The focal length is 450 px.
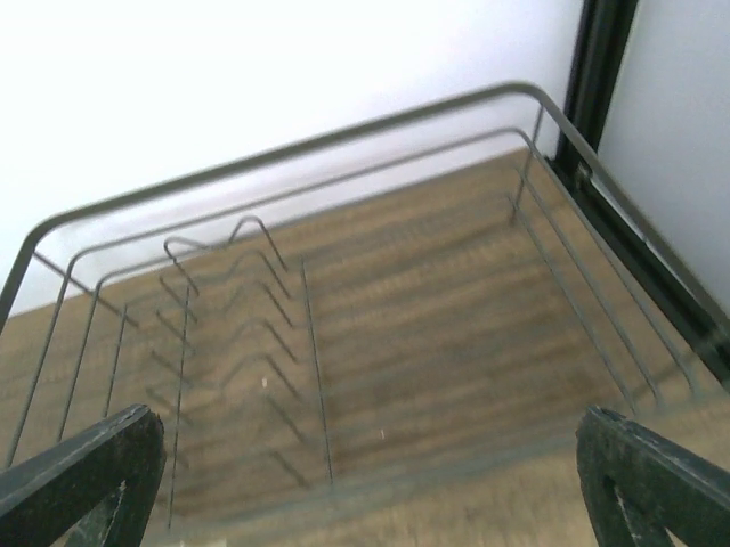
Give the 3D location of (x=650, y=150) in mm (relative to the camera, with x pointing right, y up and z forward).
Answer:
(246, 105, 376)

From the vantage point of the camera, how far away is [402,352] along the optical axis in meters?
0.346

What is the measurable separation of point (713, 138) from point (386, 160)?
0.254 metres

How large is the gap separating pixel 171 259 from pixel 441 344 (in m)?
0.290

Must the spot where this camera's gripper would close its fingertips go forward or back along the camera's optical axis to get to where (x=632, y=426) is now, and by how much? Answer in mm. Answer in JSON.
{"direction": "back", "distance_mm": 17}

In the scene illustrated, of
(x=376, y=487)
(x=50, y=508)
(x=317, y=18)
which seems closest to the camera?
(x=50, y=508)

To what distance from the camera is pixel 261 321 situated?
39.0 centimetres

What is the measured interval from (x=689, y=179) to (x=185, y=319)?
438mm

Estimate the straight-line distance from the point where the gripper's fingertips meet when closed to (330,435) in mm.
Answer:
239

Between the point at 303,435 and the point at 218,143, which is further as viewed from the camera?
the point at 218,143

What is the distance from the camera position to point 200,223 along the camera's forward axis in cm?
43.0

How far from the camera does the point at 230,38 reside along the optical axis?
0.311 metres

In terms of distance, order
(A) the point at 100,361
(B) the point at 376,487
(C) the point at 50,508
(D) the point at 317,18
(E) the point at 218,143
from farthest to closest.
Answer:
(A) the point at 100,361 → (E) the point at 218,143 → (D) the point at 317,18 → (B) the point at 376,487 → (C) the point at 50,508

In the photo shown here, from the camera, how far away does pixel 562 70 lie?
0.397m

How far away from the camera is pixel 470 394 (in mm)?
315

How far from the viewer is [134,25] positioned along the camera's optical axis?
0.955 feet

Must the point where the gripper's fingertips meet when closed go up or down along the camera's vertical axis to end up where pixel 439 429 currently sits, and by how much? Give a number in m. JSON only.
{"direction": "down", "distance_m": 0.073}

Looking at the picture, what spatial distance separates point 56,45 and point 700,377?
0.477 metres

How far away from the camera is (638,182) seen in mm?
404

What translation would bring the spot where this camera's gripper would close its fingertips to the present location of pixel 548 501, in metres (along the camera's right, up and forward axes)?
(0.110, -0.104, 0.171)

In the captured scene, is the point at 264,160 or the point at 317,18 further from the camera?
the point at 264,160

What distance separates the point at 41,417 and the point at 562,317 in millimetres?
438

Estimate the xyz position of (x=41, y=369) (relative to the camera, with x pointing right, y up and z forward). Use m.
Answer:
(-0.297, -0.089, 0.407)

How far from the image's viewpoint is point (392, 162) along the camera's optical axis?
16.96 inches

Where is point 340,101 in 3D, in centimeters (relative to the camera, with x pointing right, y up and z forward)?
(-1.9, 14.3, 36.9)

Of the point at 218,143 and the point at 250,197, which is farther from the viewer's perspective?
the point at 250,197

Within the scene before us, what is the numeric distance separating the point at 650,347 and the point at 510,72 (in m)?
0.251
